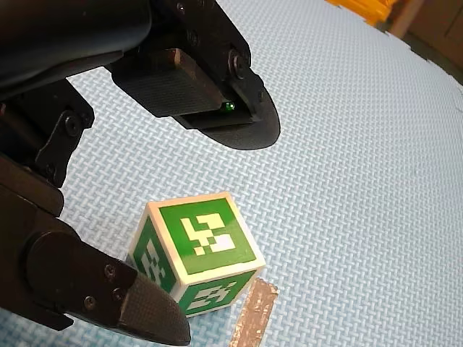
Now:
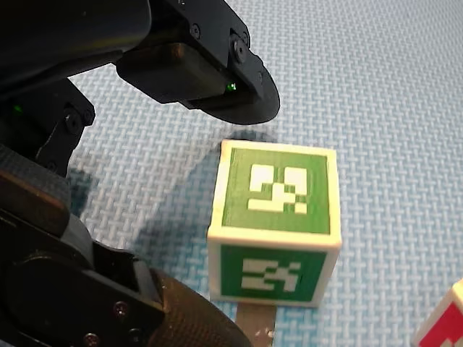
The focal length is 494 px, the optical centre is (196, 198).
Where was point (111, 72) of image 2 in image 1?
[146, 144]
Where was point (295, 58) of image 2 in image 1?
[310, 192]
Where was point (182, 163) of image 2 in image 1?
hidden
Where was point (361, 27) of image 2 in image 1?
[374, 176]
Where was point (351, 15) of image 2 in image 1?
[370, 159]
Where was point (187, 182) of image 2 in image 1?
hidden
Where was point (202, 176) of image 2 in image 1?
hidden
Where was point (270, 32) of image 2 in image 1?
[295, 154]
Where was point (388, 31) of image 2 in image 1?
[395, 186]
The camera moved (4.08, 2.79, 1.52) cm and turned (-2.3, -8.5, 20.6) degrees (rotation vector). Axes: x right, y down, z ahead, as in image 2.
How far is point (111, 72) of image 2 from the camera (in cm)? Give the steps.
Match in image 1: (146, 144)
Lens distortion: too large to triangulate
Estimated depth ≈ 22.2 cm
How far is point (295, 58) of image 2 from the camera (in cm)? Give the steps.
Match in image 1: (310, 192)
Lens distortion: too large to triangulate
Estimated depth ≈ 22.5 cm
